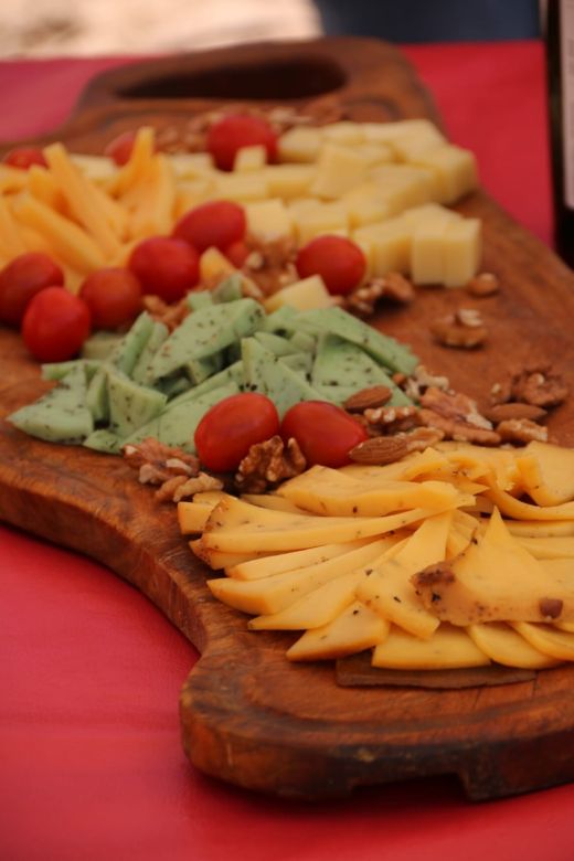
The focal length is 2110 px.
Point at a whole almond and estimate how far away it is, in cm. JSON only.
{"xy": [513, 412], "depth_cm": 74.5}
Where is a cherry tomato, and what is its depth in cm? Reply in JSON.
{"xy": [322, 432], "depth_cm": 71.3}
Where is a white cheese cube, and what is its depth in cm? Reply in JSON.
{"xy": [301, 296], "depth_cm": 83.7}
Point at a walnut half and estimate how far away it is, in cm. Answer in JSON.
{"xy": [269, 465], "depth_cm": 70.1}
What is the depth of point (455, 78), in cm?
118.6
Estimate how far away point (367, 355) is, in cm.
77.9
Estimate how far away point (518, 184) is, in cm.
102.8
